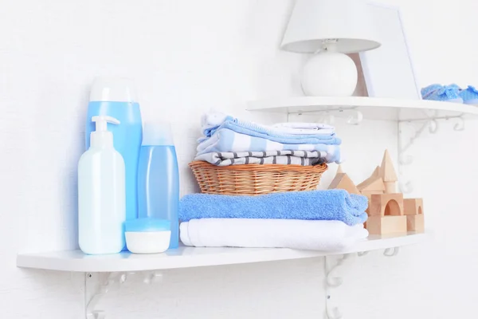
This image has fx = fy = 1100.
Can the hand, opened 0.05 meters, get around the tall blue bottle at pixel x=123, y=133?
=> No.
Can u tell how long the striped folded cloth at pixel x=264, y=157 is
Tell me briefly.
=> It measures roughly 0.23 meters.
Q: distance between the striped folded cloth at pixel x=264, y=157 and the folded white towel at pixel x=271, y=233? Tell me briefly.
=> Around 0.15 meters.
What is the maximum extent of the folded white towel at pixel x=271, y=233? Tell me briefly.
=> around 0.32 meters
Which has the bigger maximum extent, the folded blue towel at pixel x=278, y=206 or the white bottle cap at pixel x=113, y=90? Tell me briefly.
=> The folded blue towel wins.
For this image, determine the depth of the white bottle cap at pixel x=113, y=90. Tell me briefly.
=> It's about 1.82 meters away.
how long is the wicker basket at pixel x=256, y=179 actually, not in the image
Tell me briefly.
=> around 0.22 meters
